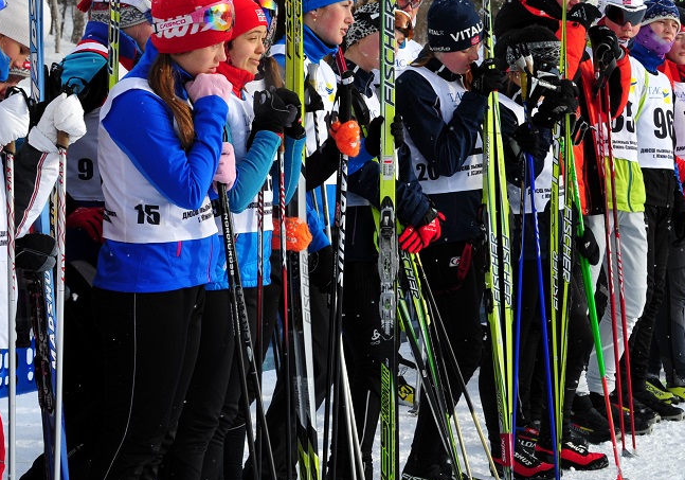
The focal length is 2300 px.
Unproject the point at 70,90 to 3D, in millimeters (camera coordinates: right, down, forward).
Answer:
(-694, -381, 5887)

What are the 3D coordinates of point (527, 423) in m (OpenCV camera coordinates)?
(0.81, 0.80, 10.04)

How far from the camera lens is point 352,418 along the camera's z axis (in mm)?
8160

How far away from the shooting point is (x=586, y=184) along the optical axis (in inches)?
415

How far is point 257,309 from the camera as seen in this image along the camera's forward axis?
731cm

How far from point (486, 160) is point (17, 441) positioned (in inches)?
98.9

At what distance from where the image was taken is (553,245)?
9617 mm

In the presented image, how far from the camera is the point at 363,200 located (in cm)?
881

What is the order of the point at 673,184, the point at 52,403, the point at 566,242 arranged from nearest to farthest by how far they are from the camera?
1. the point at 52,403
2. the point at 566,242
3. the point at 673,184

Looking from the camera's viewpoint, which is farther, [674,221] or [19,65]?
[674,221]

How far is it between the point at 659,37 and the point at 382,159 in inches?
146

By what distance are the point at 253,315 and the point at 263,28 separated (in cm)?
92

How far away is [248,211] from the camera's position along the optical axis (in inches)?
288

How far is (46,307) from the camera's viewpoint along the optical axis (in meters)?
6.47

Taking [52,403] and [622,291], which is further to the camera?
[622,291]

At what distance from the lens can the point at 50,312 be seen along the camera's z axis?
21.2ft

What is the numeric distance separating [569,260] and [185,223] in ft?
10.9

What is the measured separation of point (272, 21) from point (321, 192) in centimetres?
70

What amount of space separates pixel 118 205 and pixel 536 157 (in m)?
3.24

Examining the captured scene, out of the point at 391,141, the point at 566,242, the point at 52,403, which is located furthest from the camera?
the point at 566,242

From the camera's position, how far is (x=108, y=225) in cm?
659

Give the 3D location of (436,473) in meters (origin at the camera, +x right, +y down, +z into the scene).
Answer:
(0.38, 0.94, 9.25)
